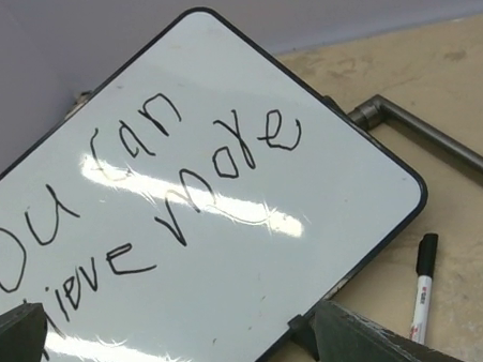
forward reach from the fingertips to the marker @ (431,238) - 18 cm
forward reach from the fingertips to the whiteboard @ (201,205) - 22 cm
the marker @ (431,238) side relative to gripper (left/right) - right
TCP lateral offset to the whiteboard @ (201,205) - right 2 cm
